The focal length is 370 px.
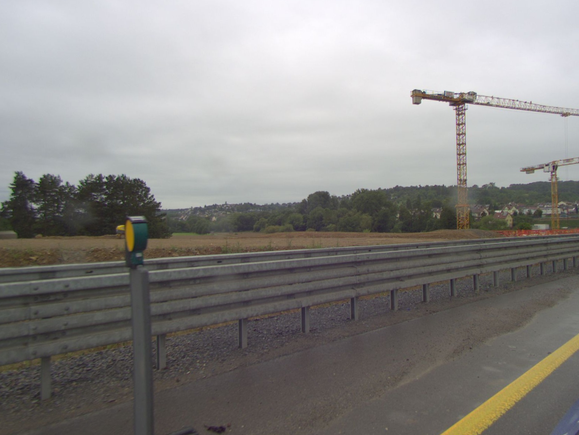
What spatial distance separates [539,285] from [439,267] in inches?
126

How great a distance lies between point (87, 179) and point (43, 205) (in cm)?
949

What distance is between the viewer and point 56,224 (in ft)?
237

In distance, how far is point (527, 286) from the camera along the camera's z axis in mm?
8400

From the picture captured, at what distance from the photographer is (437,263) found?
269 inches

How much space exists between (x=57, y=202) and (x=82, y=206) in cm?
430

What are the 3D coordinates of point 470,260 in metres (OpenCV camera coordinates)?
(3.80, 0.87, 7.62)

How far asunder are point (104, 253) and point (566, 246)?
13823 mm

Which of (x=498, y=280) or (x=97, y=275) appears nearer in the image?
(x=498, y=280)

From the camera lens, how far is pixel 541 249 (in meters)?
9.88

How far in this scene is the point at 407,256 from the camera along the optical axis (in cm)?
639

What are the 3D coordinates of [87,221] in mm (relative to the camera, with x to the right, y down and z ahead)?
(-38862, 829, 72007)

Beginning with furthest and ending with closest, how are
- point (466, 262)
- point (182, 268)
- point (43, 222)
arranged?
point (43, 222) > point (182, 268) > point (466, 262)

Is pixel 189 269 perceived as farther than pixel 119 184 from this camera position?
No

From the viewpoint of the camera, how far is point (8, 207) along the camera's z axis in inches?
2946

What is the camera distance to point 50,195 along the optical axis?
72.9 m

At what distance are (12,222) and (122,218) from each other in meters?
19.8

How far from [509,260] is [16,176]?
86.0m

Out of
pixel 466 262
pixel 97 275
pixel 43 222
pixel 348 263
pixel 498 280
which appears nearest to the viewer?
pixel 348 263

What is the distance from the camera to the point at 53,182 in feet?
239

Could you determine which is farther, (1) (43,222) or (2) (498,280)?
(1) (43,222)

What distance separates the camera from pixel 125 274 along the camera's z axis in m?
10.2

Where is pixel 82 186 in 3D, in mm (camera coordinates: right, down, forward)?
(-42393, -6037, 76235)
